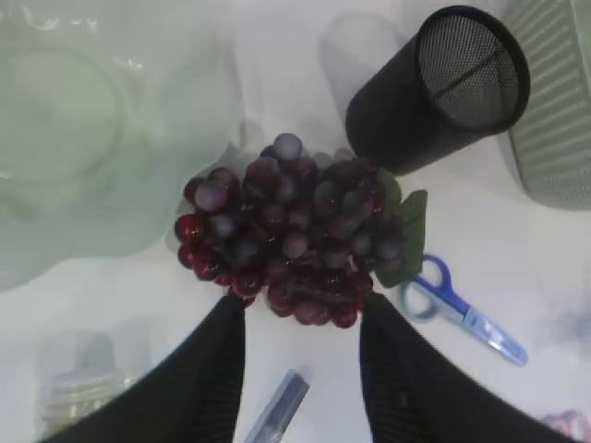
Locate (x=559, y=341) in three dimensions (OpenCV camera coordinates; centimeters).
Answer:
(22.4, 11.5, 39.0)

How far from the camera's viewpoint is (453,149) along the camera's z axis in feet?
1.011

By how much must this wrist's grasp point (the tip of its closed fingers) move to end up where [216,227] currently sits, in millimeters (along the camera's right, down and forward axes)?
(-49, -19, 147)

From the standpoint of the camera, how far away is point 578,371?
39.0 centimetres

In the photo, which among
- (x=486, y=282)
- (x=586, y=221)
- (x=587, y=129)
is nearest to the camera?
(x=587, y=129)

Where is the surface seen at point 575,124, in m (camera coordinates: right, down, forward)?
(0.210, -0.062, 0.344)

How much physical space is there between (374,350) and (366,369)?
0.040 feet

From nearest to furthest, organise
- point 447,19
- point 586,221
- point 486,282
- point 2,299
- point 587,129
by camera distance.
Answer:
point 2,299
point 447,19
point 587,129
point 486,282
point 586,221

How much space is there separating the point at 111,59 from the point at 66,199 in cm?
10.0

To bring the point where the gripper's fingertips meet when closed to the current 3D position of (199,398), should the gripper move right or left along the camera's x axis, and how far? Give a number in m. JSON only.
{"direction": "left", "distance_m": 0.018}

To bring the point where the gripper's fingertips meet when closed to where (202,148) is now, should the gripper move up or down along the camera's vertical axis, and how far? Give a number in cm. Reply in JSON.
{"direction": "up", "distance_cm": 6.8}

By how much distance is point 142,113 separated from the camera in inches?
12.24

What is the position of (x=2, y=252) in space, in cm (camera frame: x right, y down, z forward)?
(-17.4, 2.7, 27.3)

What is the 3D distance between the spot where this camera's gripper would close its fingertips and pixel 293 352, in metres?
0.207

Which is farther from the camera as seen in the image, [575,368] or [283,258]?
[575,368]

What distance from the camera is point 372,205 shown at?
267 millimetres

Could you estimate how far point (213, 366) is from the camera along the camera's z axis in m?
0.084

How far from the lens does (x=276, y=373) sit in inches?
12.18

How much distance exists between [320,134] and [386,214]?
100mm

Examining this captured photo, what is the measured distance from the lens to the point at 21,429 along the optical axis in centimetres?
25.9

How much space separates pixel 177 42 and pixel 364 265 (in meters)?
0.190

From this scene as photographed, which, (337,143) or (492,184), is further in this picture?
(492,184)

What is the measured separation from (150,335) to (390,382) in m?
0.233

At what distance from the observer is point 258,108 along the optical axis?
13.73 inches

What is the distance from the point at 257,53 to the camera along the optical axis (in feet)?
1.167

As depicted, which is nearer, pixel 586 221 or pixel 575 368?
pixel 575 368

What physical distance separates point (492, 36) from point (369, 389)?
0.906 feet
